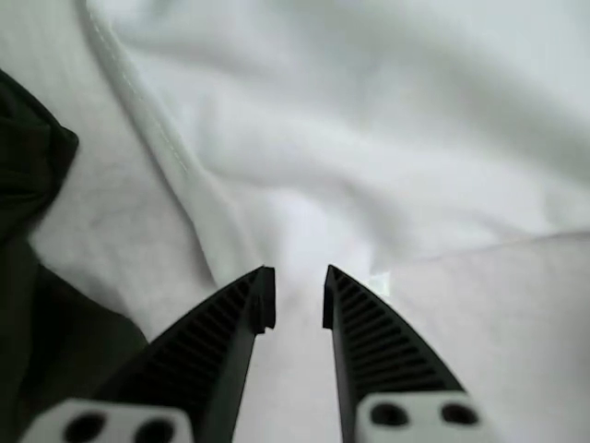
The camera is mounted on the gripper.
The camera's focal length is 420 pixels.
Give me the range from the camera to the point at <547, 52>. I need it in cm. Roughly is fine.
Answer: 14
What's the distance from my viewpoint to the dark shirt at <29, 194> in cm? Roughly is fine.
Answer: 15
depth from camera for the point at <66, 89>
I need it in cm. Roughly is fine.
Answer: 15
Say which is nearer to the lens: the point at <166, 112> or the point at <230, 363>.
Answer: point at <230, 363>
